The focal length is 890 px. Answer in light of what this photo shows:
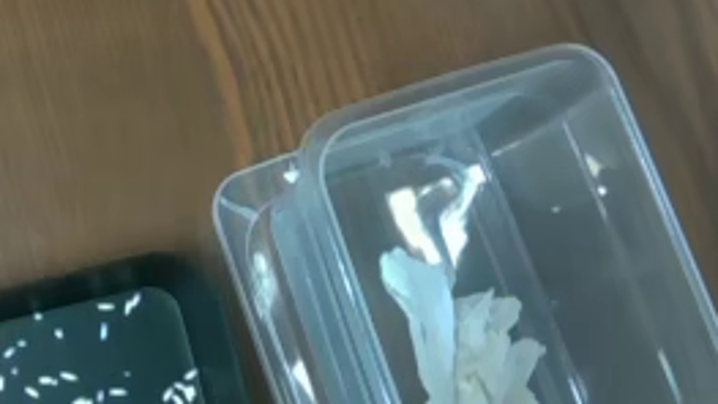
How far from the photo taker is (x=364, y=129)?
332 mm

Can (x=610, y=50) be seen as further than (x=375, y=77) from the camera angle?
Yes

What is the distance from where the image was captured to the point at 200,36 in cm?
42.3

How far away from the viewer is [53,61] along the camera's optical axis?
0.393 meters

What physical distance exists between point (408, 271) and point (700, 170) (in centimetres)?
20.1

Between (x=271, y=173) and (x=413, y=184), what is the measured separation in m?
0.068

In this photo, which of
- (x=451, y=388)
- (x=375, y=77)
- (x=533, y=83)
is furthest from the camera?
(x=375, y=77)

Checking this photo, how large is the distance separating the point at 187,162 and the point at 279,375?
0.348ft

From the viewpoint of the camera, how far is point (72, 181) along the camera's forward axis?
38.5 centimetres

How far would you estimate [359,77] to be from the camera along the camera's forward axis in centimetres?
45.0

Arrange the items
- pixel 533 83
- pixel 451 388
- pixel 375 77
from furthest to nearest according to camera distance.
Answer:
pixel 375 77 → pixel 451 388 → pixel 533 83

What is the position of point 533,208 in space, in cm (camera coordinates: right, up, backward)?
(7.7, -0.3, -43.3)

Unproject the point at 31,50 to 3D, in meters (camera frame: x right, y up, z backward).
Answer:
(-0.151, 0.070, -0.390)

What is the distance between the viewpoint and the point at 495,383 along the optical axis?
40.3cm

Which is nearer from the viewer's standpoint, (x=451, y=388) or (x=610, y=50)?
(x=451, y=388)

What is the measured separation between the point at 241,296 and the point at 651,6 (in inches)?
11.36

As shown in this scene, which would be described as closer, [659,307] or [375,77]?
[659,307]

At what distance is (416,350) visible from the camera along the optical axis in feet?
1.316

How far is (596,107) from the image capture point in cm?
37.5

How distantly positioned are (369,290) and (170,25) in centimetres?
15.6

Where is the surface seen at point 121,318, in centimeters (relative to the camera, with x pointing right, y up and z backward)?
(-10.4, -5.1, -37.8)

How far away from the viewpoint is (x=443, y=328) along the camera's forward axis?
39.9 centimetres
